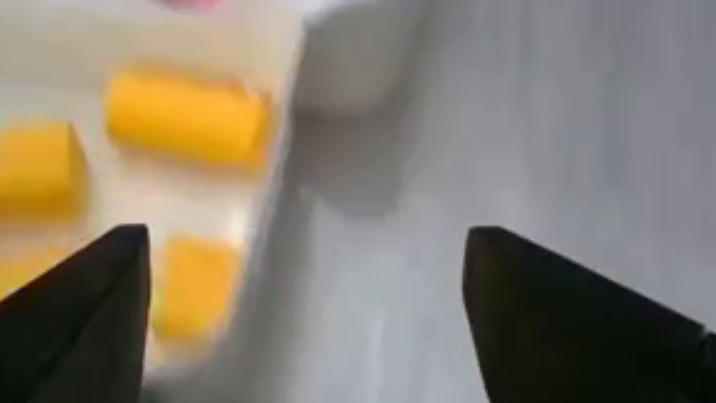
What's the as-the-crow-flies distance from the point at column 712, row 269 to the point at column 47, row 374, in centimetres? ~27.9 cm
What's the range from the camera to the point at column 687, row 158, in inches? ~12.8 in
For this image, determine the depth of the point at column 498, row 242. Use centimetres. ~10.3 cm
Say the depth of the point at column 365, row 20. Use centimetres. ~27.9 cm
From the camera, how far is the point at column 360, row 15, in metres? ~0.275 m
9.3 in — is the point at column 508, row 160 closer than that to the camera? No
